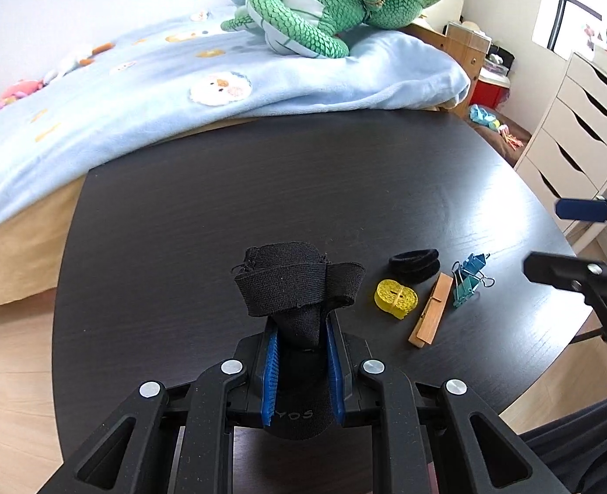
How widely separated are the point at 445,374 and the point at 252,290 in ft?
0.51

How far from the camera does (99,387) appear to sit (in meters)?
0.14

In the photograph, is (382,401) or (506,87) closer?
(382,401)

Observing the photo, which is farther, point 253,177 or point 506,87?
point 506,87

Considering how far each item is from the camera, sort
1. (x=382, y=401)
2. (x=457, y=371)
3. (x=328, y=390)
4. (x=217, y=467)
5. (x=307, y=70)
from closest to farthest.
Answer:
(x=217, y=467) → (x=382, y=401) → (x=328, y=390) → (x=457, y=371) → (x=307, y=70)

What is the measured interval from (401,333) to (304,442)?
0.10 metres

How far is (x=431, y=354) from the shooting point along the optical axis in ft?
0.54

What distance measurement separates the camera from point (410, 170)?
0.904ft

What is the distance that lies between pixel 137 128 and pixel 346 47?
1.255 ft

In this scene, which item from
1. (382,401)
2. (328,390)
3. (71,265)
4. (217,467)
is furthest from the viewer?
(71,265)

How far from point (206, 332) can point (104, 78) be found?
75.1cm

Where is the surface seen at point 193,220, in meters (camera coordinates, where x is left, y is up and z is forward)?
(0.098, 0.024, 0.226)

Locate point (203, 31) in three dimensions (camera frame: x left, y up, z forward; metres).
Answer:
(0.349, 0.757, 0.674)

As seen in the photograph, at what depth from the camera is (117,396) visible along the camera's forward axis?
135 mm

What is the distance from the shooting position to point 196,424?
0.170ft

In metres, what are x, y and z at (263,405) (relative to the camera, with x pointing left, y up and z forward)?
(0.011, -0.045, 0.066)

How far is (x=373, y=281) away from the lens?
0.20 m

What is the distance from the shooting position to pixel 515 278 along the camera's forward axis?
19.9 centimetres

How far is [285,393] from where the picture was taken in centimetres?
9.4

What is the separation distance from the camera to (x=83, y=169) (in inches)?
10.55

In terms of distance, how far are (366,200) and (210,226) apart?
14.3cm

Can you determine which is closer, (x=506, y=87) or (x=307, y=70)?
(x=307, y=70)

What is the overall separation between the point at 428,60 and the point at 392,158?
0.25m
